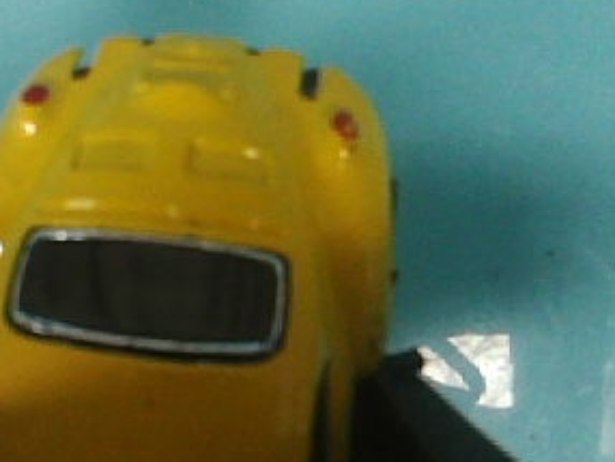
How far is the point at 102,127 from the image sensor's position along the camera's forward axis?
0.106 meters

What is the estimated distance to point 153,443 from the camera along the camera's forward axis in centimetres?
9.5

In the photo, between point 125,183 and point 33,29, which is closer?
point 125,183

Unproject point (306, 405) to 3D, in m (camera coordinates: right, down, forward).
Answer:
(0.000, 0.016, 0.099)

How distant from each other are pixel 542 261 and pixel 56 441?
0.104 m

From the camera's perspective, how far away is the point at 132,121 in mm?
106

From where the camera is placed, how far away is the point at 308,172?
112mm

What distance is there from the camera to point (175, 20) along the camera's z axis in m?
0.170

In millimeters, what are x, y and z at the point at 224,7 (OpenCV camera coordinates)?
(-13, -36, 171)

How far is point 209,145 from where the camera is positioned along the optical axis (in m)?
0.106

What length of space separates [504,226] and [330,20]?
0.044m

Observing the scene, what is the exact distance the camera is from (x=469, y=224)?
17.8cm

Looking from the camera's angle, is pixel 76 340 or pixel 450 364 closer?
pixel 76 340

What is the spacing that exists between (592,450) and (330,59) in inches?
3.05

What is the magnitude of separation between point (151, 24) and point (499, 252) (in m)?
0.068

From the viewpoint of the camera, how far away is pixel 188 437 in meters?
0.096

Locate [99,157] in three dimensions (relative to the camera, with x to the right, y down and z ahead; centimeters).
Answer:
(-2.1, -0.7, 10.4)

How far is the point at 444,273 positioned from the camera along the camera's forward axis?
0.179 meters

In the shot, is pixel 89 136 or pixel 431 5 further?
pixel 431 5

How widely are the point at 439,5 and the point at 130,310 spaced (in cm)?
9.5

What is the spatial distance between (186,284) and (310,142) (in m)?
0.024
